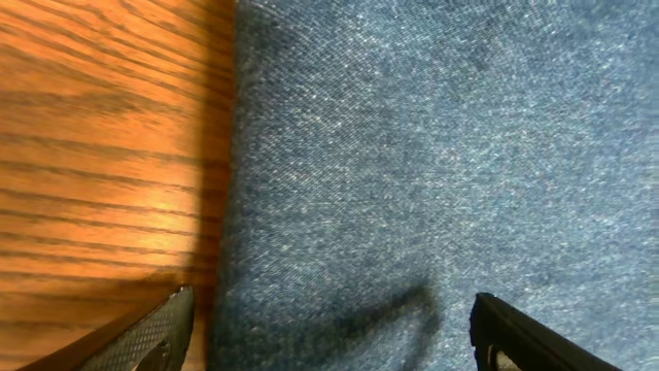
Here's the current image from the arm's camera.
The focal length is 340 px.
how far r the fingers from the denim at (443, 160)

Approx. 5.7 cm.

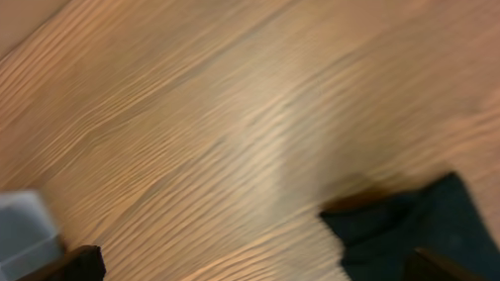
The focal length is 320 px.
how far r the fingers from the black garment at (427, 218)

Approx. 28.6 cm.

